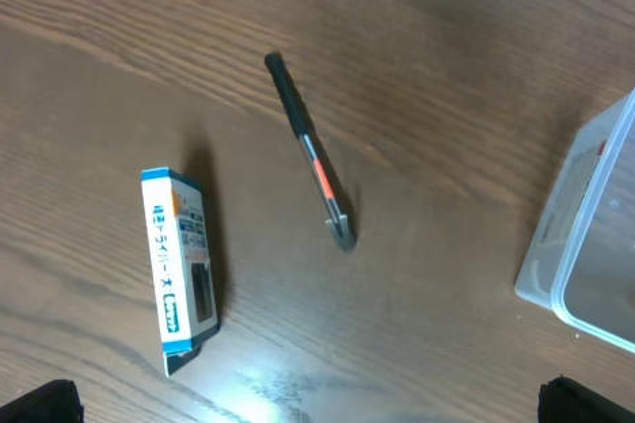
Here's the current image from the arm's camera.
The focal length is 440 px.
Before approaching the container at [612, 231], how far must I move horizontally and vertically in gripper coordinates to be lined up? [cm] 25 cm right / 8 cm down
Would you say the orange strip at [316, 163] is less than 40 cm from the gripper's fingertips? Yes
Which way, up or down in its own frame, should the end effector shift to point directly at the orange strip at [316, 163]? Down
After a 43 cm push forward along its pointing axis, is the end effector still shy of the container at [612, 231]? No
